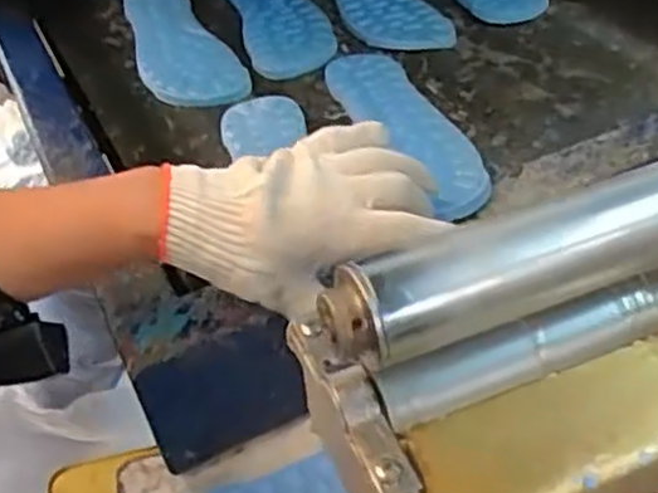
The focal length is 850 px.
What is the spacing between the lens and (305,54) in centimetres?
74.0

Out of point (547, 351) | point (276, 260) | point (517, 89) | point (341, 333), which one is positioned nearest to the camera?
point (341, 333)

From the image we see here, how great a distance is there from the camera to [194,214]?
0.441 m

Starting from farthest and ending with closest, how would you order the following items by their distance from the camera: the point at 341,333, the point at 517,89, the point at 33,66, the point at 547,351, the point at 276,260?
the point at 33,66 > the point at 517,89 > the point at 276,260 > the point at 547,351 > the point at 341,333

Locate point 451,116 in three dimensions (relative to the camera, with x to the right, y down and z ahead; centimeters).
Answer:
(9.5, -10.1, 65.6)

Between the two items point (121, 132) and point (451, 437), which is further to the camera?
point (121, 132)

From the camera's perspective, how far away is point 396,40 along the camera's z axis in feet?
2.458

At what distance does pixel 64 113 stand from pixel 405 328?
0.485 m

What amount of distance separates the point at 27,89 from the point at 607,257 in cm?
57.0

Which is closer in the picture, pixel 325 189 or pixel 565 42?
pixel 325 189

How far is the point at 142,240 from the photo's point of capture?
0.442m

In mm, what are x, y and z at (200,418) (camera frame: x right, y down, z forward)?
(-78, 105, 523)

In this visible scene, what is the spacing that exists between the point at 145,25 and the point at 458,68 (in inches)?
11.78

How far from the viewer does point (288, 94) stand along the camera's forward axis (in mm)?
694

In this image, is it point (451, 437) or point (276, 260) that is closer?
point (451, 437)

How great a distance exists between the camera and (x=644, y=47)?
700mm

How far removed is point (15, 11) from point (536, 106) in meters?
0.496

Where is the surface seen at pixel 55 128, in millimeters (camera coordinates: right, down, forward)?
(-214, -92, 682)

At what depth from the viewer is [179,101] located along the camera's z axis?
709 millimetres

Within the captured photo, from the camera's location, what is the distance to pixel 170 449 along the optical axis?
53.6 centimetres

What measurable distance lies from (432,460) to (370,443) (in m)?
0.023

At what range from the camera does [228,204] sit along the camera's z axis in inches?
17.38

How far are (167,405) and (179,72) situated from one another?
329 millimetres
